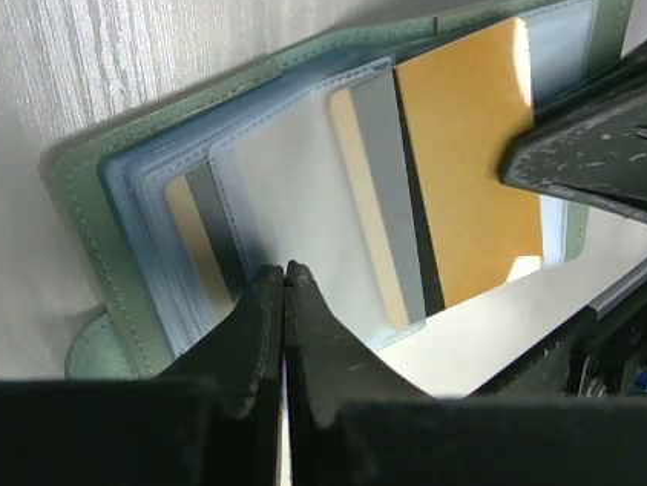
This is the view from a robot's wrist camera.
> how much to nudge the hand left or right for the snapped-shut green card holder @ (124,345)
Give it in millimeters.
Should be 38mm left.
